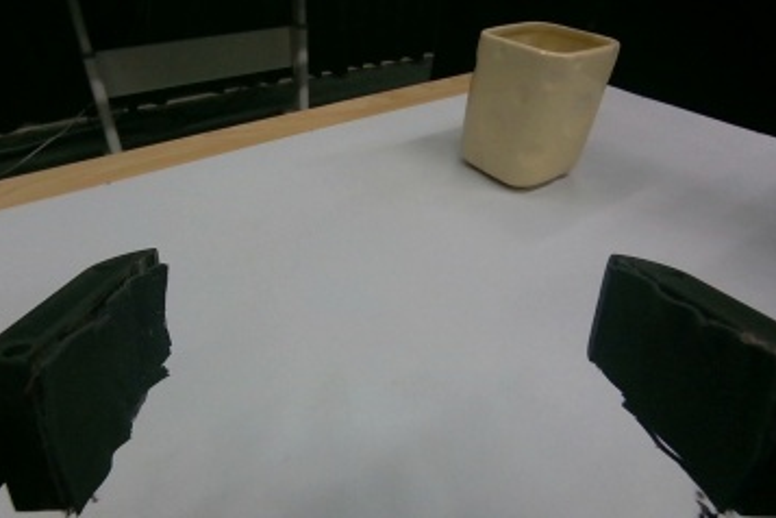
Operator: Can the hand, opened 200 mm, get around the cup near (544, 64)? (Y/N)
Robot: Y.
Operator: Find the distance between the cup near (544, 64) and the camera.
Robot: About 328 mm.
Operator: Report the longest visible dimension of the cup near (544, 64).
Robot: About 139 mm.
